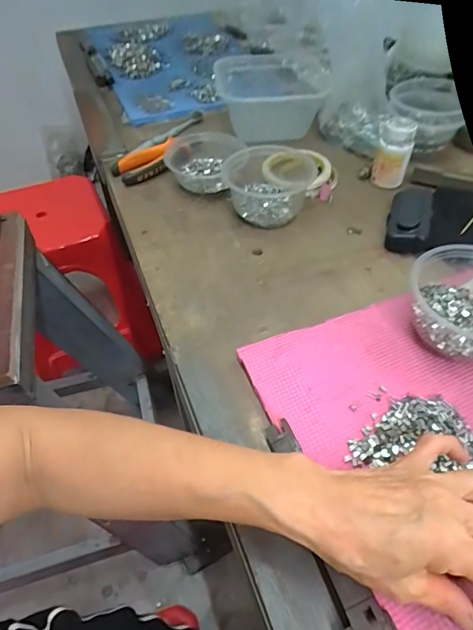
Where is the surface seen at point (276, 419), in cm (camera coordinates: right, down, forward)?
(3.4, 8.9, 35.8)

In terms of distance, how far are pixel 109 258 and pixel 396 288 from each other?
0.69m

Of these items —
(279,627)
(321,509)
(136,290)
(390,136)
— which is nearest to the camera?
(321,509)

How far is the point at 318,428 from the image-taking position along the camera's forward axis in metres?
0.35

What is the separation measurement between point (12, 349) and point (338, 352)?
0.35 m

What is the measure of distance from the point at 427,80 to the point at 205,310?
540 mm

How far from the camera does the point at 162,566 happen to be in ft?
2.98

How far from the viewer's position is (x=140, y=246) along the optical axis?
52.2cm

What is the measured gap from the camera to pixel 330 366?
0.40m

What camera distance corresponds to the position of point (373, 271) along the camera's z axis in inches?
19.28

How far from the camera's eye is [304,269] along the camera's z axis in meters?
0.49

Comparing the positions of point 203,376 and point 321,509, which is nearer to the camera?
point 321,509

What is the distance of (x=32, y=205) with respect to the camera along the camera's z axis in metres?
0.96

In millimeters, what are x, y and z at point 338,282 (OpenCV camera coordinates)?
(115, -37, 475)

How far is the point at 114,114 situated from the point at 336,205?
46.0 cm

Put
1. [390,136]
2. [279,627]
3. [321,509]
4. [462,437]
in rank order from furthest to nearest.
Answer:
1. [390,136]
2. [462,437]
3. [279,627]
4. [321,509]

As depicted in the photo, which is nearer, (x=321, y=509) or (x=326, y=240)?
(x=321, y=509)

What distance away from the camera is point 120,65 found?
87.1cm

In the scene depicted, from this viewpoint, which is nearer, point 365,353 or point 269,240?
point 365,353

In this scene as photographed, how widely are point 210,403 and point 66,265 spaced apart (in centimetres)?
71.3

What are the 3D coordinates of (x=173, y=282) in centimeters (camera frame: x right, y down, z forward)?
(-7.1, -3.7, 47.7)

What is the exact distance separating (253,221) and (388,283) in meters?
0.18

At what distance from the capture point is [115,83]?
80.3 cm
